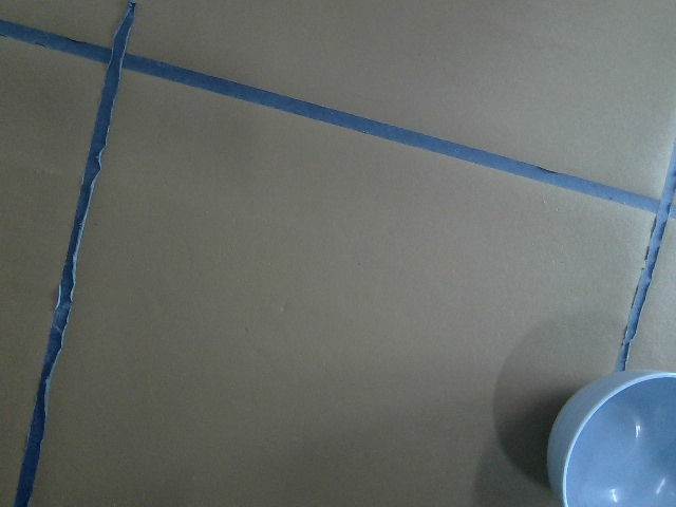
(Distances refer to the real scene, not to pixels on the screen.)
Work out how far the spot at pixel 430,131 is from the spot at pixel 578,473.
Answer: roughly 27.2 centimeters
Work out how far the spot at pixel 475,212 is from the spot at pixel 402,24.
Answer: roughly 13.9 centimeters
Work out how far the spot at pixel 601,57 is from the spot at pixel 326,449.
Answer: roughly 34.4 centimeters
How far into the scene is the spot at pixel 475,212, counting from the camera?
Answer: roughly 35.1 centimeters
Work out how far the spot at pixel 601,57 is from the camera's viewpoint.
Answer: roughly 35.4 centimeters
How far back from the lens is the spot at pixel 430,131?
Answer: roughly 34.3 centimeters
